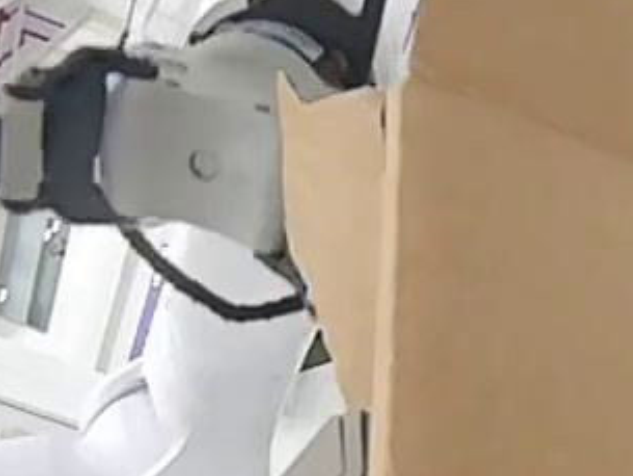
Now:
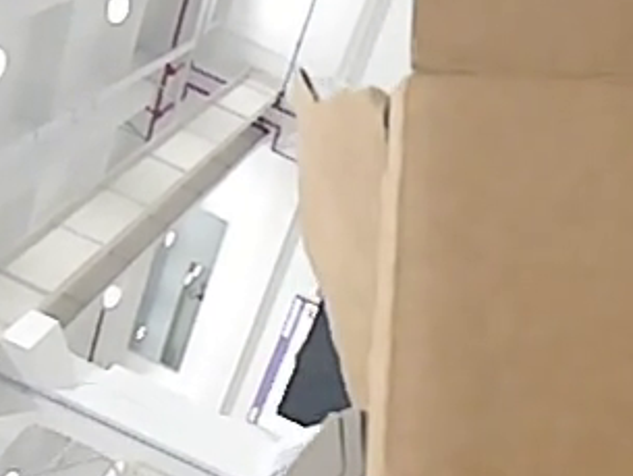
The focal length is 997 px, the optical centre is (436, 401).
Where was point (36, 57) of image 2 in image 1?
out of view
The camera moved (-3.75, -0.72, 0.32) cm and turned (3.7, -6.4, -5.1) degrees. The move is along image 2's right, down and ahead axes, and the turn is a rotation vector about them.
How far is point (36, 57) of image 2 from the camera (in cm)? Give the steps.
Match in image 1: out of view, so can't triangulate
Estimated depth ~ 623.9 cm
